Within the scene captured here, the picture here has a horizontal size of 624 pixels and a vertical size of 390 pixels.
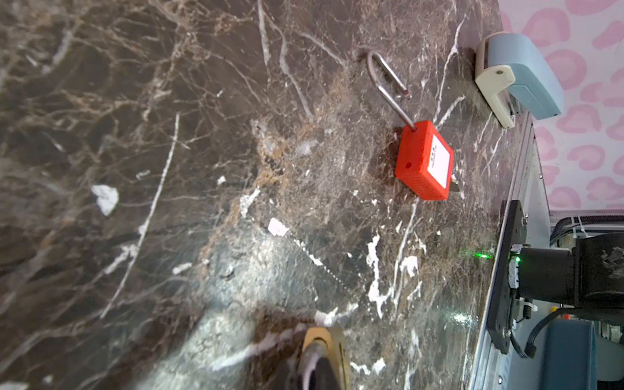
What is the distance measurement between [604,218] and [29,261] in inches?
34.47

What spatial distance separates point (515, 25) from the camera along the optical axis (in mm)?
508

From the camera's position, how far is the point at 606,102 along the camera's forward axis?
20.53 inches

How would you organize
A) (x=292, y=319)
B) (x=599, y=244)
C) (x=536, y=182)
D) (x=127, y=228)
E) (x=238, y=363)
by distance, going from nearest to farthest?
1. (x=127, y=228)
2. (x=238, y=363)
3. (x=292, y=319)
4. (x=599, y=244)
5. (x=536, y=182)

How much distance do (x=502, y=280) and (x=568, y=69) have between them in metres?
0.372

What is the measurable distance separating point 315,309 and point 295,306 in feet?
0.048

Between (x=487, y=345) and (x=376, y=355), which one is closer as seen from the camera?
(x=376, y=355)

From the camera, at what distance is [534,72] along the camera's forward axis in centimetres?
32.7

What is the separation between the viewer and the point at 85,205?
0.283ft

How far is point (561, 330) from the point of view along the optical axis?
608 millimetres

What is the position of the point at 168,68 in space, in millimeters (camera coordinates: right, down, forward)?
(-51, -42, 105)

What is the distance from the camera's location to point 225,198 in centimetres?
11.9

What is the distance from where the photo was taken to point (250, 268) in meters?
0.126

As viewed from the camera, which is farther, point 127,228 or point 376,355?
point 376,355

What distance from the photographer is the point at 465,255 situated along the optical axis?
1.034ft

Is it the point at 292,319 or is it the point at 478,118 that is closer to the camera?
the point at 292,319

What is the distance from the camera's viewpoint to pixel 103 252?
89mm

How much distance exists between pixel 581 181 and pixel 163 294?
2.609ft

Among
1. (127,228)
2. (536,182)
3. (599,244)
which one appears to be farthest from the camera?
(536,182)

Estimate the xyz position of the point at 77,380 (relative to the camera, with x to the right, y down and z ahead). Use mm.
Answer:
(-68, 50, 83)

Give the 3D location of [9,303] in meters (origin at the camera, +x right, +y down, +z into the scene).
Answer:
(-0.078, 0.026, 0.074)

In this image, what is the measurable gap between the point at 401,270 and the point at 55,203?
0.652 ft

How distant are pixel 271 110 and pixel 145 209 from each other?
68 millimetres
